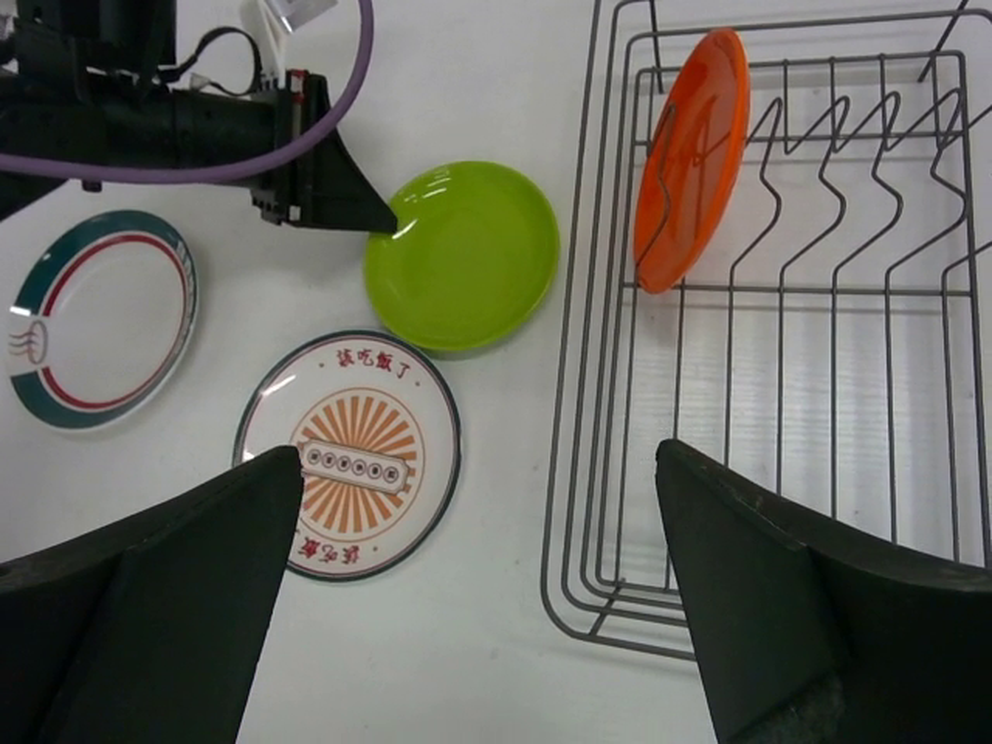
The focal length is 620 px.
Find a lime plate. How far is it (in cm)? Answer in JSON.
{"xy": [467, 270], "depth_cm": 45.9}
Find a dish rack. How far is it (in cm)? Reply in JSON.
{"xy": [811, 357], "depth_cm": 39.0}
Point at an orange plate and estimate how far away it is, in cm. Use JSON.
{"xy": [701, 135], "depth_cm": 33.9}
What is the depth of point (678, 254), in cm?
34.5
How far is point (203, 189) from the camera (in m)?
0.546
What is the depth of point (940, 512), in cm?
35.1
